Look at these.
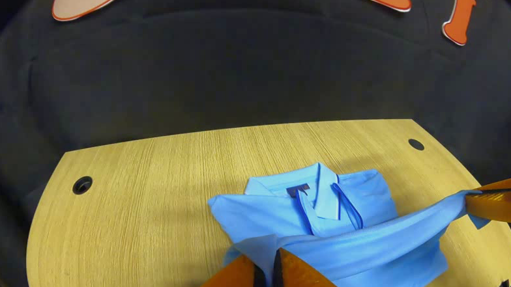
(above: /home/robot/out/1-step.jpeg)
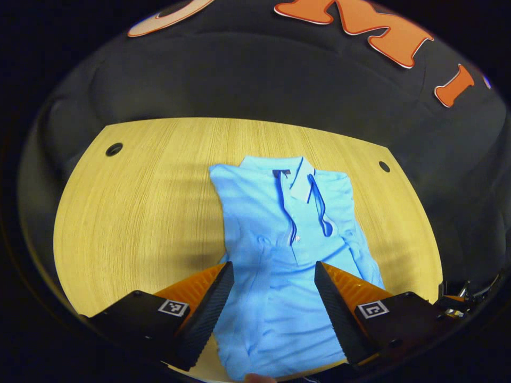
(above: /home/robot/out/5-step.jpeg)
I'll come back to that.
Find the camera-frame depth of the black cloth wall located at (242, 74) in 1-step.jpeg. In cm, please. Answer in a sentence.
Along the camera's viewing axis, the black cloth wall located at (242, 74) in 1-step.jpeg is 39.8 centimetres out.
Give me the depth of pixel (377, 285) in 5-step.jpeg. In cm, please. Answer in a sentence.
The distance from the camera to pixel (377, 285) in 5-step.jpeg is 21.5 centimetres.
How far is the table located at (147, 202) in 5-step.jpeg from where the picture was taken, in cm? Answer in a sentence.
Looking through the camera, the table located at (147, 202) in 5-step.jpeg is about 28.1 centimetres away.
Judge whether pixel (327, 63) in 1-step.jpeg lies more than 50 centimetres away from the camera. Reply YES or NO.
NO
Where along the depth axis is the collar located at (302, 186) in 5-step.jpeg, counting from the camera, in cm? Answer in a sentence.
The depth of the collar located at (302, 186) in 5-step.jpeg is 34.8 centimetres.
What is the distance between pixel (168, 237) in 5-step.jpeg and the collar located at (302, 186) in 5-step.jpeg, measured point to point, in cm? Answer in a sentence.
A string stretched from pixel (168, 237) in 5-step.jpeg to the collar located at (302, 186) in 5-step.jpeg would measure 28.2 centimetres.
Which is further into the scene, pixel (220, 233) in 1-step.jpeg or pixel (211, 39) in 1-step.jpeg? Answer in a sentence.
Of pixel (220, 233) in 1-step.jpeg and pixel (211, 39) in 1-step.jpeg, the one farther from the camera is pixel (211, 39) in 1-step.jpeg.
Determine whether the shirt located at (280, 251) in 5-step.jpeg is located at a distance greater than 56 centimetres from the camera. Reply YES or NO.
NO
